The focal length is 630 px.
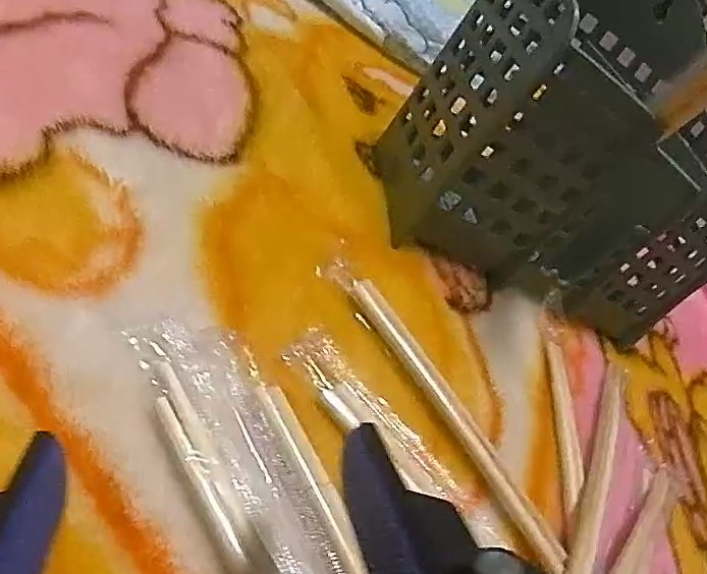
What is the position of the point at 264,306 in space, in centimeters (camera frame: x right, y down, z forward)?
(-2.8, 0.6, 19.3)

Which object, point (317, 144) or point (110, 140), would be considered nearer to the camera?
point (110, 140)

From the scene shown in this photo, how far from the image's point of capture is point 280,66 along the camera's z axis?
0.964ft

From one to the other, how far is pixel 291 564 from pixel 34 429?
72 mm

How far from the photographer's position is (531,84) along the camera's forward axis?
0.685 ft

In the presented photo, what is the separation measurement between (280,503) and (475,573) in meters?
0.085

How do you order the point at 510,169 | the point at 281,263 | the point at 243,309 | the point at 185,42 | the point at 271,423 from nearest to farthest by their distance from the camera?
the point at 271,423 < the point at 243,309 < the point at 281,263 < the point at 510,169 < the point at 185,42

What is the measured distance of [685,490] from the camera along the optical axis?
303 millimetres

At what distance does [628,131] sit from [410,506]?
189mm

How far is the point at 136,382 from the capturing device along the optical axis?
15.1 centimetres

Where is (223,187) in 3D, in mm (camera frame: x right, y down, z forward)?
(-45, -35, 215)

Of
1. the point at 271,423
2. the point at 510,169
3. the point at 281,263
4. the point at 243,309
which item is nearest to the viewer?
the point at 271,423

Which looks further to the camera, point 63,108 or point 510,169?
point 510,169

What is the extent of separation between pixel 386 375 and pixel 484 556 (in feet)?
0.405

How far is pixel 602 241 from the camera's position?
0.280 meters

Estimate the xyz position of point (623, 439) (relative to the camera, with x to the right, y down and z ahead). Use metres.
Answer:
(0.137, 0.072, 0.284)

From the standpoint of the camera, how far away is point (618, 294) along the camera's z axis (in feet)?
1.017

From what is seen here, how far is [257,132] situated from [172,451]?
0.145m

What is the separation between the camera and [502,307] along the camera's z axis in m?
0.278

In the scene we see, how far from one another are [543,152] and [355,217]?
0.080m

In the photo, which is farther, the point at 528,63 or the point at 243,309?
the point at 528,63

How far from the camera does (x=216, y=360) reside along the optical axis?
0.170 meters

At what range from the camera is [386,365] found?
20.9cm
